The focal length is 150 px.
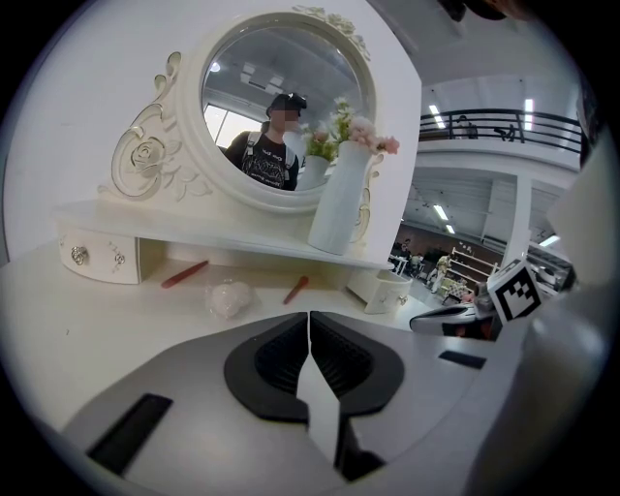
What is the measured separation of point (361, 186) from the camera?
28.3 cm

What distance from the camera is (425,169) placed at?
193.7 centimetres

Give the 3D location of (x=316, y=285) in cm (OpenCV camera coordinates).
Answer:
(1.8, 9.3, 33.6)

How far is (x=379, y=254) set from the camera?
577 mm

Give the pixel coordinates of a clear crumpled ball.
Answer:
(228, 298)

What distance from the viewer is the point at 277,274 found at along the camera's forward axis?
32.7cm

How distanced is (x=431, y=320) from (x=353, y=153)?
321mm

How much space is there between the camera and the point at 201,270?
234 millimetres

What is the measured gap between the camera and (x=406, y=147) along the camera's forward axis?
501mm

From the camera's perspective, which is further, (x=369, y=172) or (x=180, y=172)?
(x=369, y=172)

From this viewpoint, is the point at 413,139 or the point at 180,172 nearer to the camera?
the point at 180,172

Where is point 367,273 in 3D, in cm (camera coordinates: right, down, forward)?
(12.9, 6.0, 30.2)

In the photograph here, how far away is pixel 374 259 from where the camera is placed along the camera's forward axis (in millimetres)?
559

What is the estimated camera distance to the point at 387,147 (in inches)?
9.95

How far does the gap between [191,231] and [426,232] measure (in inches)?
203.88

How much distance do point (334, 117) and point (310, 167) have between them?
143 millimetres

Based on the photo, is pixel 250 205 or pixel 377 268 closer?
pixel 250 205

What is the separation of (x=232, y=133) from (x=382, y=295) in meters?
0.467
